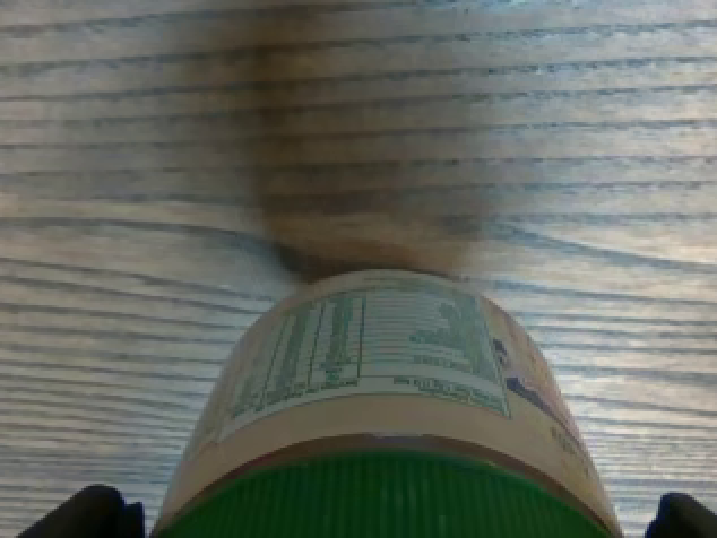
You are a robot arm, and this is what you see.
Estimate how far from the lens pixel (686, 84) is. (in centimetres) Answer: 16.1 centimetres
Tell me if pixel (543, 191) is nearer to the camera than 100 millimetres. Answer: no
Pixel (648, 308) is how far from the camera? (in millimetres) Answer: 182 millimetres
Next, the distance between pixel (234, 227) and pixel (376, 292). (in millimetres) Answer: 65 millimetres
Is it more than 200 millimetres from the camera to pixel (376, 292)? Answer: no
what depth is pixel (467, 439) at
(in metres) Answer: 0.083 metres
